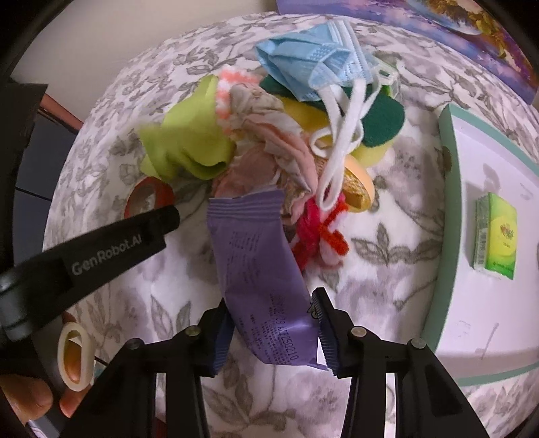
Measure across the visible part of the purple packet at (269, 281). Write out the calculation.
Physical size ≈ 3.8 cm
Edges: (222, 294), (301, 273)
Size in pixels = √((301 − 222)² + (294 − 273)²) = 82 px
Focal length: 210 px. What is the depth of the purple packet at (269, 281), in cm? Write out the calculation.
Distance = focal length × physical size / size in pixels = 210 × 3.8 / 82 = 9.7 cm
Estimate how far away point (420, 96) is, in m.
0.139
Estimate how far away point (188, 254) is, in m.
0.164
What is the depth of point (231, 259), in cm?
9.5
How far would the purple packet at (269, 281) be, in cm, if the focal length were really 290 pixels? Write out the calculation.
Distance = focal length × physical size / size in pixels = 290 × 3.8 / 82 = 13.4 cm
